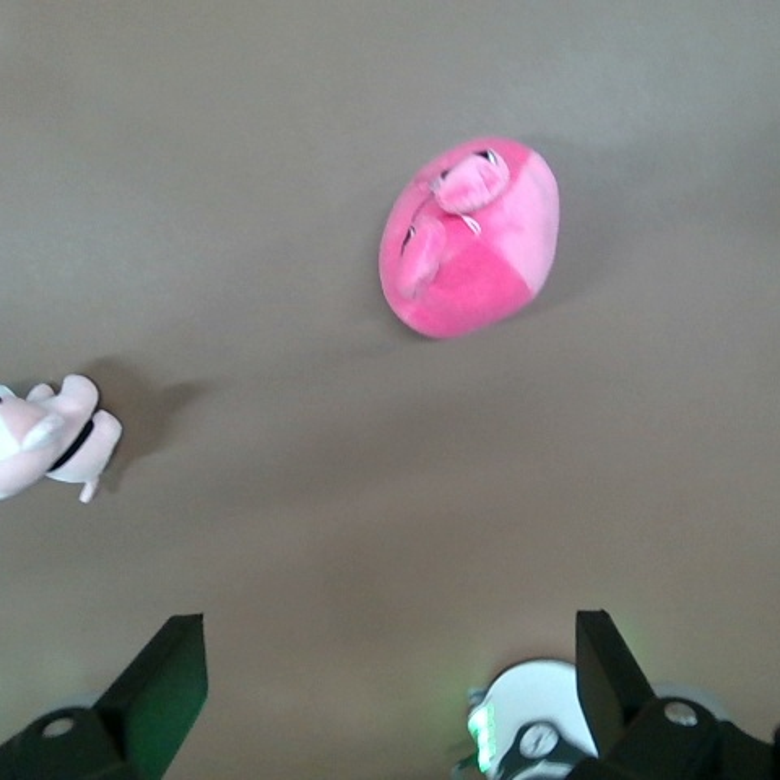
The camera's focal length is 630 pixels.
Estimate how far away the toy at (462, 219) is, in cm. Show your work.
Actual size ≈ 14.7 cm
Opposite edges: (436, 158), (504, 317)
Size in the image = √((504 − 436)² + (317 − 158)²) = 173 px
Distance = focal length × actual size ÷ size in the image = 630 × 14.7 ÷ 173 = 53.5 cm
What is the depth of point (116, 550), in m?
0.789
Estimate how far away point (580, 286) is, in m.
0.646
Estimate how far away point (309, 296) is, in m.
0.676
